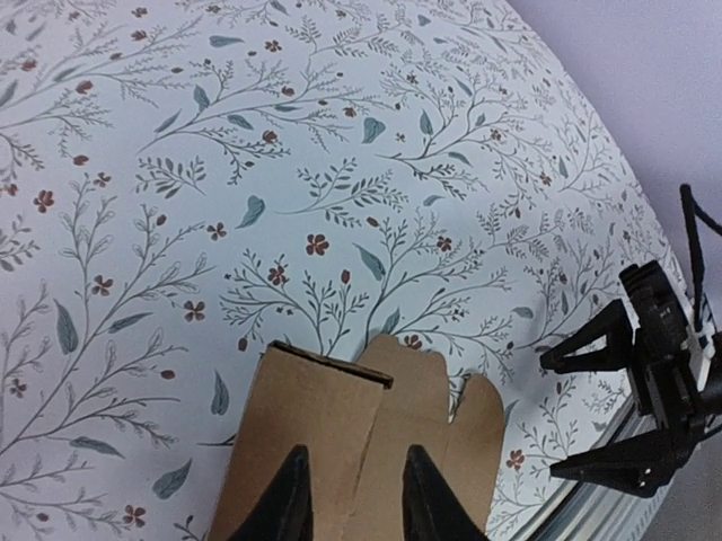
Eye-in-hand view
distance camera to the red flower near (319, 245): 263 millimetres
the red flower near (319, 245) lateral offset from jaws: left 27 millimetres
Euclidean distance to the cardboard near (357, 422) from fingertips: 49 millimetres
